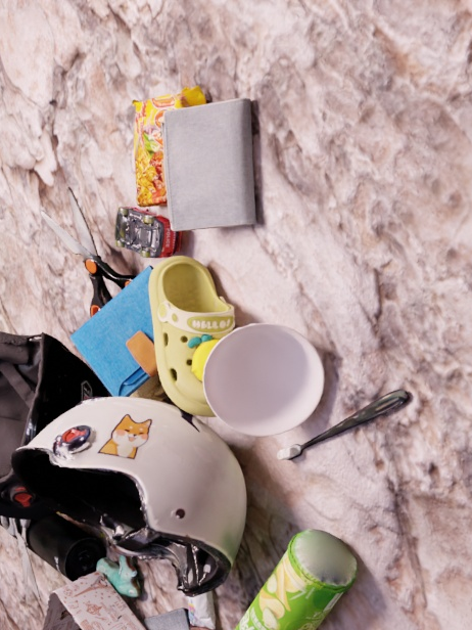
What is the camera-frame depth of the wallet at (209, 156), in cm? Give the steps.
Opposite edges: (209, 102), (209, 228)
True span across the line of sight: about 13.4 cm
Apparent span = 228 - 102 = 126 px
Focal length: about 940 px
Depth = focal length * true span / apparent span = 940 * 13.4 / 126 = 100.0 cm
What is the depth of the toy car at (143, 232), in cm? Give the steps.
Opposite edges: (114, 234), (180, 234)
True span across the line of sight: about 7.8 cm
Apparent span = 180 - 114 = 66 px
Depth = focal length * true span / apparent span = 940 * 7.8 / 66 = 111.1 cm
